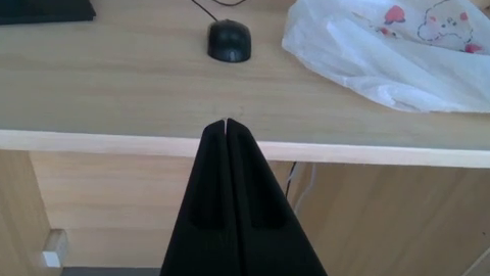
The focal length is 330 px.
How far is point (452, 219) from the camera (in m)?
0.428
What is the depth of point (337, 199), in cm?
72.5
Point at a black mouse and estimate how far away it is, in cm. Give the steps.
Pixel: (230, 39)
Opposite edges: (208, 40), (250, 40)
Apparent size = 250 - 208 = 42 px
Physical size ~ 4.8 cm
Distance from the camera = focal length * physical size / apparent size = 330 * 4.8 / 42 = 37.7 cm
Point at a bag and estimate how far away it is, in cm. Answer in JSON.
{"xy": [428, 66], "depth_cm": 28.1}
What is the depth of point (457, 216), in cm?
41.9
